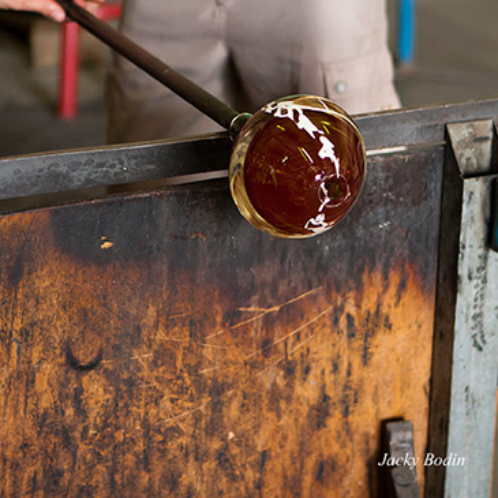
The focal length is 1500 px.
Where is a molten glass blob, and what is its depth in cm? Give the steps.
Location: (298, 167)
Edges: (261, 229), (333, 103)
Apparent size = √((333 - 261)² + (229 - 103)²) = 145 px
True size ≈ 12.4 cm
Distance from the camera = focal length · true size / apparent size = 1500 · 12.4 / 145 = 128.3 cm
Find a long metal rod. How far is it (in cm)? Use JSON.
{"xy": [154, 67], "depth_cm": 154.6}
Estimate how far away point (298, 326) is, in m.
1.524
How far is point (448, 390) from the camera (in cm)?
157.7
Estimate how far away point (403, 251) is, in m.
1.535
